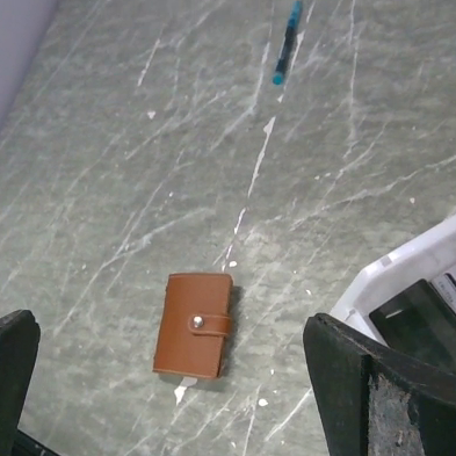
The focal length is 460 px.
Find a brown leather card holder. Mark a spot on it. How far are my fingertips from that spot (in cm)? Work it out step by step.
Where the fingertips would meet: at (177, 318), depth ≈ 14.9 cm
Brown leather card holder: at (195, 323), depth ≈ 44.5 cm
Ahead = object depth − fingertip depth = 44.5 − 14.9 = 29.6 cm
Right of the fingertips ≈ 1.1 cm
Down from the fingertips ≈ 3.8 cm
Straight-line distance = √(ahead² + right² + down²) = √(29.6² + 1.1² + 3.8²) = 29.9 cm
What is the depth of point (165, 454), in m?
0.443
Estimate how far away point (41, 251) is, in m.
0.628
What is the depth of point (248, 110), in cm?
53.2
